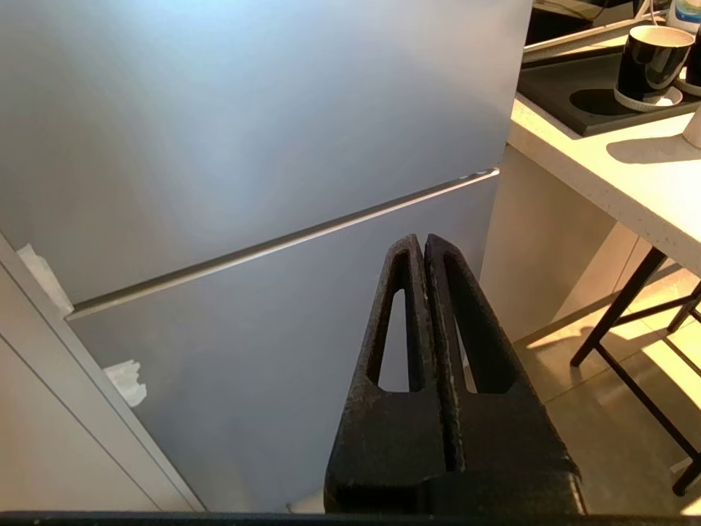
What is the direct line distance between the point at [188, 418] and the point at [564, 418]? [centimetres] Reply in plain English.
The direct distance between the point at [188, 418] and the point at [564, 418] works out to 97.8 cm.

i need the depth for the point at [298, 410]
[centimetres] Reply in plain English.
The depth of the point at [298, 410] is 87.3 cm.

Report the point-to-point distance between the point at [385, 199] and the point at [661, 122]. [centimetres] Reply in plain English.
Straight-line distance, the point at [385, 199] to the point at [661, 122]: 44.3 cm.

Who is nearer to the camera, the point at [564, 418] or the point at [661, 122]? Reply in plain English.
In this photo, of the point at [564, 418] and the point at [661, 122], the one closer to the camera is the point at [661, 122].

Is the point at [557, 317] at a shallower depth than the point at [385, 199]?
no

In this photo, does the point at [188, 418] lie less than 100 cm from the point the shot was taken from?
yes

